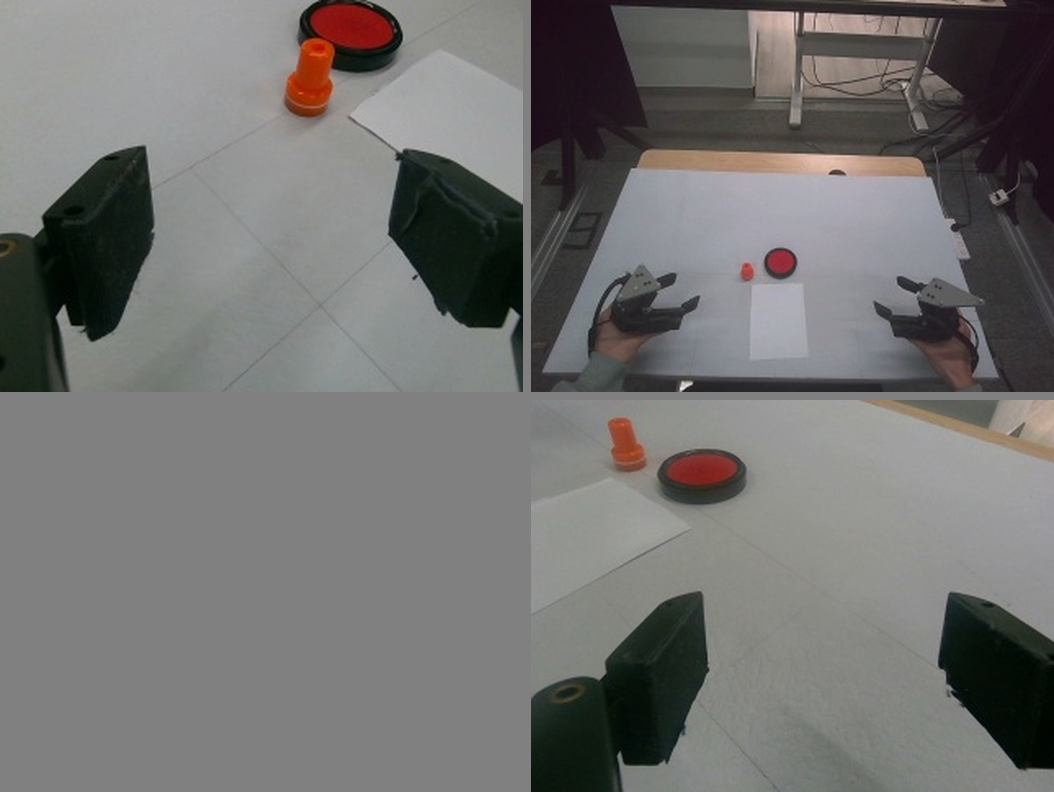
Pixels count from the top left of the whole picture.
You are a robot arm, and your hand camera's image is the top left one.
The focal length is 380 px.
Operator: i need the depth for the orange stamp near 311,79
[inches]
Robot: 7.9 in, roughly.
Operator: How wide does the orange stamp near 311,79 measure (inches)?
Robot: Maybe 0.9 in.
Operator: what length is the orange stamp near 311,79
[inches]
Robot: Around 1.6 in long.
